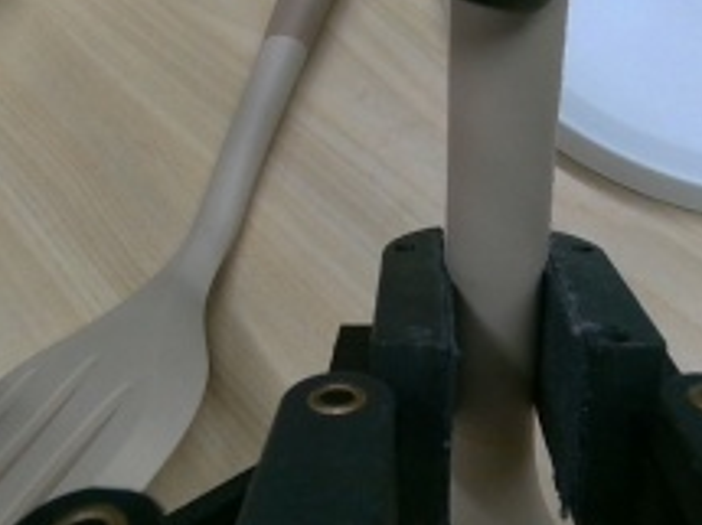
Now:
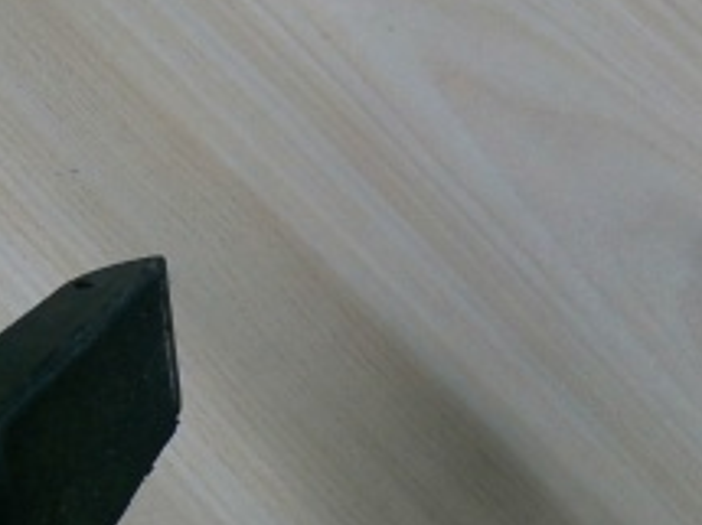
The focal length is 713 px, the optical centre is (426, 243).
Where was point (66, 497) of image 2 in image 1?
on the gripper
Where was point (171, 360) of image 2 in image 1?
on the gripper
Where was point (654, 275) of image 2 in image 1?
out of view
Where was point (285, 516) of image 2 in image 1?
out of view
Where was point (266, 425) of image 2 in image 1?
out of view
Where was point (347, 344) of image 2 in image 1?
out of view
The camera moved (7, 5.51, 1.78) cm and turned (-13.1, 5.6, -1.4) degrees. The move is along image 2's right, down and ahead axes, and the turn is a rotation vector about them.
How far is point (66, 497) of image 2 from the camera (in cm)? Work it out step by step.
Same point in image 1: it moves with the camera, so can't triangulate
Depth ≈ 6.8 cm
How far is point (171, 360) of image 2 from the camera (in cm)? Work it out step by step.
Same point in image 1: it moves with the camera, so can't triangulate
Depth ≈ 9.2 cm
